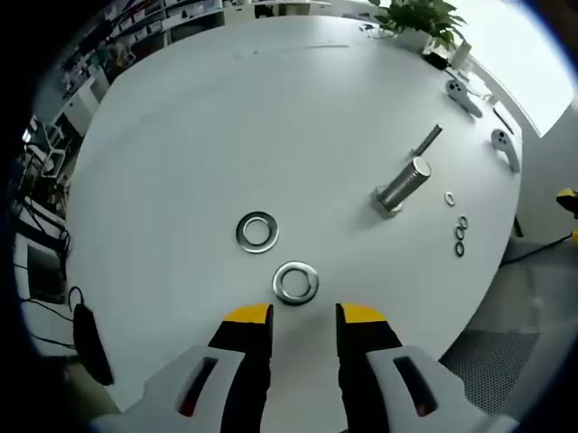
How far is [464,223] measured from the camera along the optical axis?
0.595 ft

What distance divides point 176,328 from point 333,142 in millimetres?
249

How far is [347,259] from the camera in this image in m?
0.158

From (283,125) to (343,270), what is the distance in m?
0.171

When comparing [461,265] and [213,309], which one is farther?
[461,265]

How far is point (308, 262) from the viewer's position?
6.09 inches

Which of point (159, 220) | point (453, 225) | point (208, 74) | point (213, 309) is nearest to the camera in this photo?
point (213, 309)

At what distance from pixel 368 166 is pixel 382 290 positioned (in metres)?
0.128

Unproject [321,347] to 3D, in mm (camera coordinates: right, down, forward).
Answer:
(16, 104, 131)

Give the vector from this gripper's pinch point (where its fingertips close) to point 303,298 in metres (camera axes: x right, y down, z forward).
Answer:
(0.004, 0.012, 0.019)

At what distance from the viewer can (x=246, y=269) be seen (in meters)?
0.149

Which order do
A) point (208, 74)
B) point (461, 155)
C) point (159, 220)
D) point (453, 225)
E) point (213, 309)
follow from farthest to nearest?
point (208, 74), point (461, 155), point (453, 225), point (159, 220), point (213, 309)

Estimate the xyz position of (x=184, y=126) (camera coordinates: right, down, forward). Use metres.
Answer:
(-0.158, -0.126, 0.200)

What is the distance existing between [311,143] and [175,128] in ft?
0.620

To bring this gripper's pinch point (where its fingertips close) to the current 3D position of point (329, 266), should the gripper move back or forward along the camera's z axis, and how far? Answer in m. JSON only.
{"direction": "forward", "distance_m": 0.030}

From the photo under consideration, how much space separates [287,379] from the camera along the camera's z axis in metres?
0.118

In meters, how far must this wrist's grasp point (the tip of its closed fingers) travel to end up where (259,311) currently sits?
0.037

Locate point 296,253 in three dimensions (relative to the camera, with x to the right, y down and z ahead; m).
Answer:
(-0.004, 0.028, 0.157)

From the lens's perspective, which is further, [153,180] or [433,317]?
[153,180]

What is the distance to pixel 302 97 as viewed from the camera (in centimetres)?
22.9

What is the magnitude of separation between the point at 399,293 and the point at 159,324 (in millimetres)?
227

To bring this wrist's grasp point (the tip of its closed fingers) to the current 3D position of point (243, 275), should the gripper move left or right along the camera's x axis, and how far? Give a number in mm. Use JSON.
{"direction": "left", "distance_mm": 45}

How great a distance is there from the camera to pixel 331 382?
0.119 metres

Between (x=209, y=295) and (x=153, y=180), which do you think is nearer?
(x=209, y=295)

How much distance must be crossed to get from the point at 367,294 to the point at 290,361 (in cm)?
8.6

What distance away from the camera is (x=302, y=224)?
16.6 centimetres

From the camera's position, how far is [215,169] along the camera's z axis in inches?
7.06
